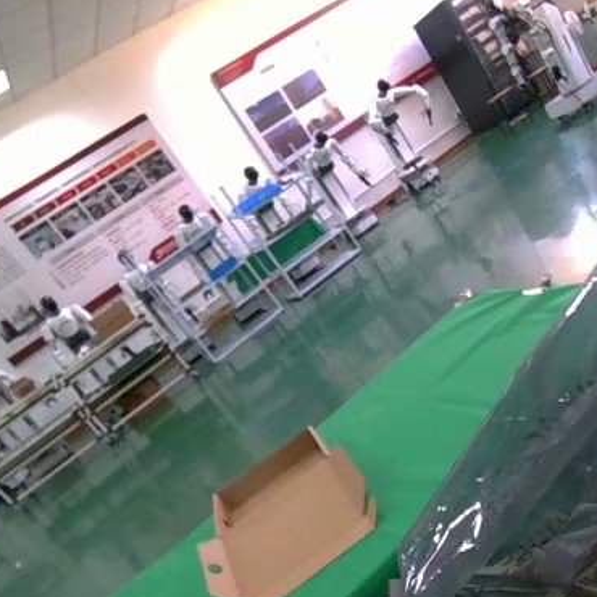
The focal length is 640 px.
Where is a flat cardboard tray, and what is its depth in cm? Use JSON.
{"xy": [284, 526], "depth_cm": 107.0}
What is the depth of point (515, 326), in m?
1.262
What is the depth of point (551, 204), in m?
5.010
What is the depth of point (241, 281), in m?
7.252
